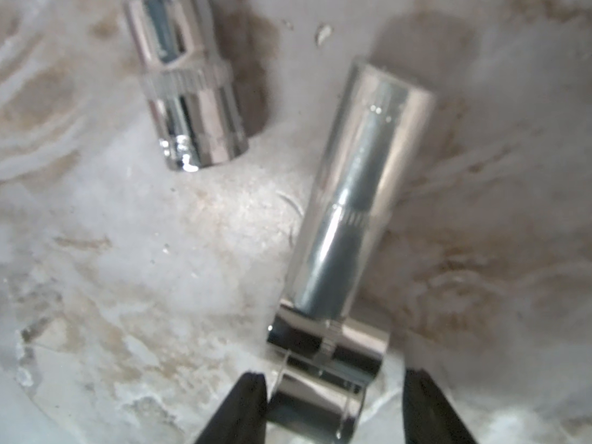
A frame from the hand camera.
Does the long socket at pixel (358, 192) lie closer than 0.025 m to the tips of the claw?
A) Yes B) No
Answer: B
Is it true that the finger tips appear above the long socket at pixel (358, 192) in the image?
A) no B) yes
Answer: A
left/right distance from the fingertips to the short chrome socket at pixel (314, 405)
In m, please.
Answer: 0.005 m left
